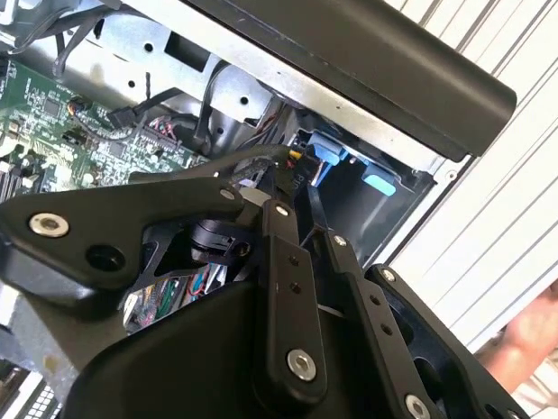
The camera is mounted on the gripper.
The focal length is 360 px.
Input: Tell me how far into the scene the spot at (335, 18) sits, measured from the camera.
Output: Approximately 13.3 centimetres
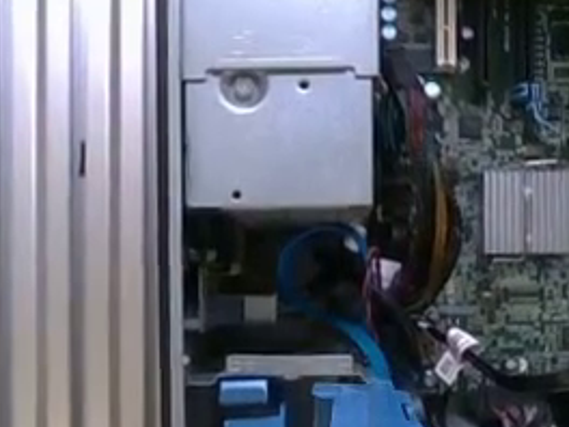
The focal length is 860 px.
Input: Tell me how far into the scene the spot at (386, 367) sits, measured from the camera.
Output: Approximately 33.5 centimetres
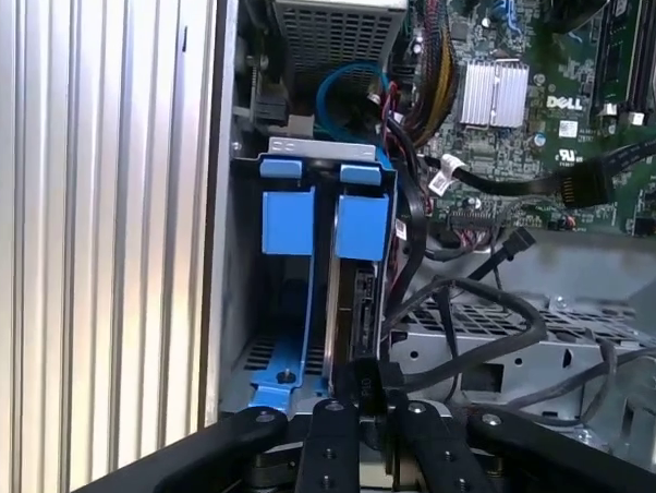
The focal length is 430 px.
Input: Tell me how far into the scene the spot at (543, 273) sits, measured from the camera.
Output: Approximately 33.4 centimetres
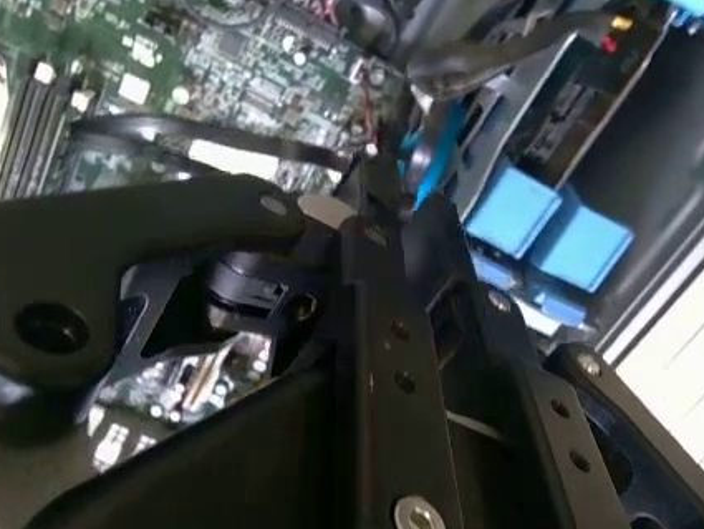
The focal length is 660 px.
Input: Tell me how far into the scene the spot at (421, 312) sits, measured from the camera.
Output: Approximately 9.8 centimetres
